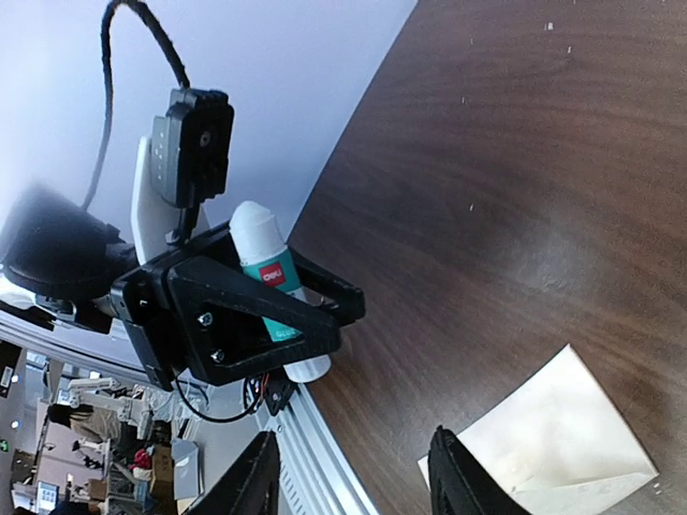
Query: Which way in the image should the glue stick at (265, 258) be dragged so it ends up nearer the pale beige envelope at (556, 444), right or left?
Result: right
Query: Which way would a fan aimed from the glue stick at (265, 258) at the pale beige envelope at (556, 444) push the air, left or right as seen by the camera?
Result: right
